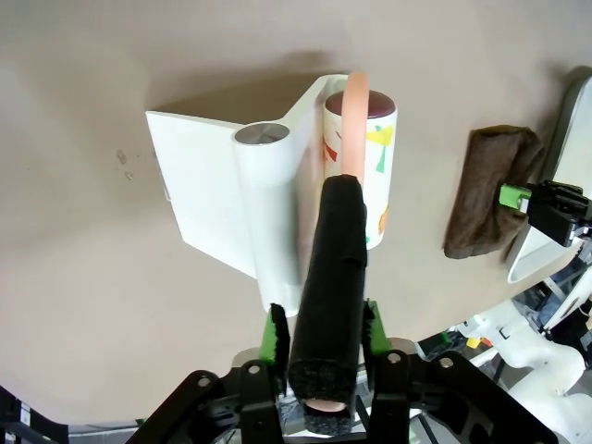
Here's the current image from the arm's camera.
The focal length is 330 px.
camera depth of the spot at (x=451, y=17) = 19.5 cm.
range delta the spot at (x=371, y=293) minus the spot at (x=52, y=280) = 17.0 cm.
estimated 3D distance, the spot at (x=81, y=347) to the spot at (x=104, y=73) = 27.9 cm.
the spot at (x=265, y=34) observed depth = 17.3 cm.
spatial distance the spot at (x=265, y=34) to the spot at (x=52, y=280) = 25.3 cm.
the spot at (x=81, y=347) z distance from camera = 28.9 cm.
